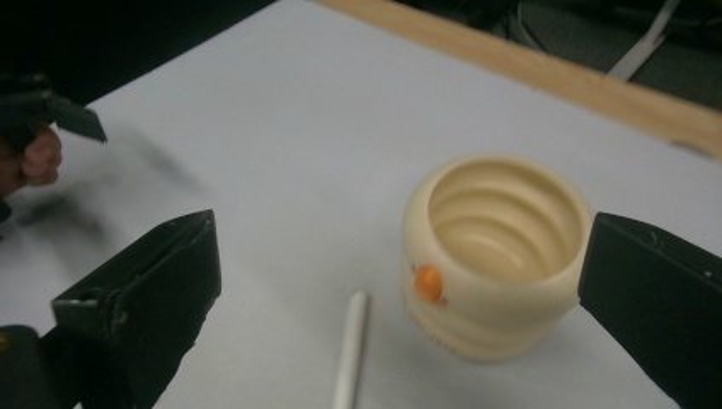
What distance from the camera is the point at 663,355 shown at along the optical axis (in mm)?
70

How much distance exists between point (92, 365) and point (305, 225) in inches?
10.34

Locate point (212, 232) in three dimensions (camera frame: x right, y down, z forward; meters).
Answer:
(-0.032, 0.006, 0.080)

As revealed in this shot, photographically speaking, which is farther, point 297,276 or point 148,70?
point 148,70

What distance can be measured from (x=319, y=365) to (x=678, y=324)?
0.725 ft

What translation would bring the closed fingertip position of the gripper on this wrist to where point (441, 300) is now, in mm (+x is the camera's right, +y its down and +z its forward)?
(32, 42, 73)

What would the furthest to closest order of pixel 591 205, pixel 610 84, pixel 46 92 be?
pixel 610 84, pixel 591 205, pixel 46 92

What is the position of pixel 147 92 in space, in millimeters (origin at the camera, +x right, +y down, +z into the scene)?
(-262, -137, 452)

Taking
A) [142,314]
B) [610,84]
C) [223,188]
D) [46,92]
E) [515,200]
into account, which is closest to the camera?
[142,314]

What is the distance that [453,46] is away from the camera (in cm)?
49.2

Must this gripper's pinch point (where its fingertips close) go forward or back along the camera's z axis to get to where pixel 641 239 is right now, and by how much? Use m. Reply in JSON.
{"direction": "back", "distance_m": 0.040}

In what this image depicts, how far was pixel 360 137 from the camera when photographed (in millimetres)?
377

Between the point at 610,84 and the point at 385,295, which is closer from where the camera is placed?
the point at 385,295

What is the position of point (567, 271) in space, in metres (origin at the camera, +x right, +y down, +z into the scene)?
(0.098, 0.032, 0.174)

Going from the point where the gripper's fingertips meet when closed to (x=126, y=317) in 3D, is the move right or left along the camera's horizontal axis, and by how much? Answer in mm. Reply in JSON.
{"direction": "left", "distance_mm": 45}

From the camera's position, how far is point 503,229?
261 millimetres

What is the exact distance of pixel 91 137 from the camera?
27.9 cm

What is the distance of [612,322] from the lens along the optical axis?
80 mm

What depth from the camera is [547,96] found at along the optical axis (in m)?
0.390

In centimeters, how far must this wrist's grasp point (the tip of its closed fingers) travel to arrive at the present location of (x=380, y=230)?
19.8

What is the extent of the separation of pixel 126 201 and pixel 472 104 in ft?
1.176

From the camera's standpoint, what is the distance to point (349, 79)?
0.435m

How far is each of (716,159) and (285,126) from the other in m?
0.419

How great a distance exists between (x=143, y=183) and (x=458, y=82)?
0.348 metres

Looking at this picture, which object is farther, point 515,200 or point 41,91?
point 41,91

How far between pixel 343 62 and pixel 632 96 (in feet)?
1.093

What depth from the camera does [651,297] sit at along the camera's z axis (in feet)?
0.232
